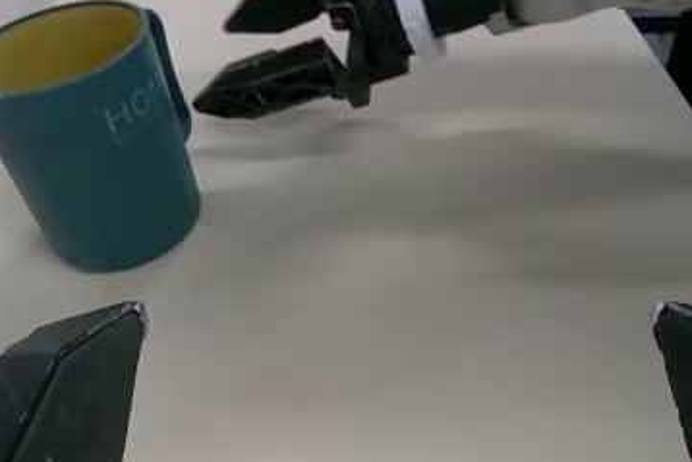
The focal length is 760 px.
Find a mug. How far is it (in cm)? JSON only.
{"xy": [86, 132], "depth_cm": 28.4}
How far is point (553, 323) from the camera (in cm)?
27.8
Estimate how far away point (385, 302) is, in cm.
29.7
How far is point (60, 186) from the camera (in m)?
0.297
